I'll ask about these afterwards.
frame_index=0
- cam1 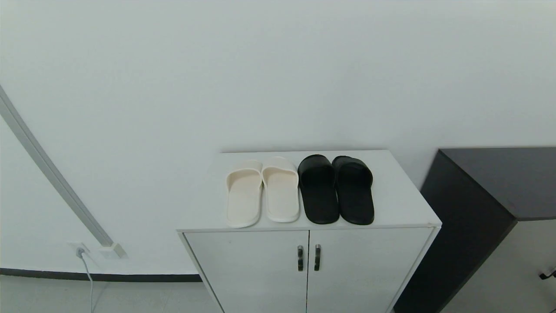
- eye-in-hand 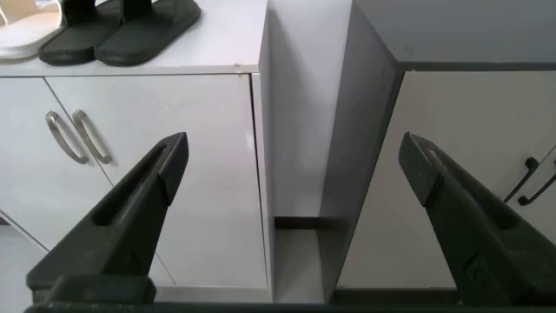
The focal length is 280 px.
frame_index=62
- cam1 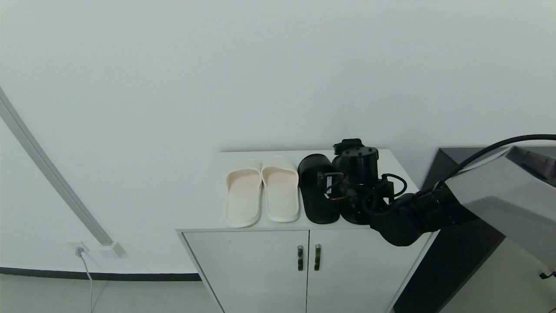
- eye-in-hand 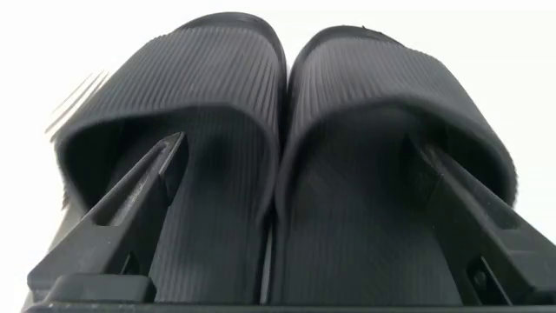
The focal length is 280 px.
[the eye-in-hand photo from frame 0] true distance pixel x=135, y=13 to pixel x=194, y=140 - 8 inches
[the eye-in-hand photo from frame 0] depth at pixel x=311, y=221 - 37 inches
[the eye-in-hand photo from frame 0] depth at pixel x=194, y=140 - 17 inches
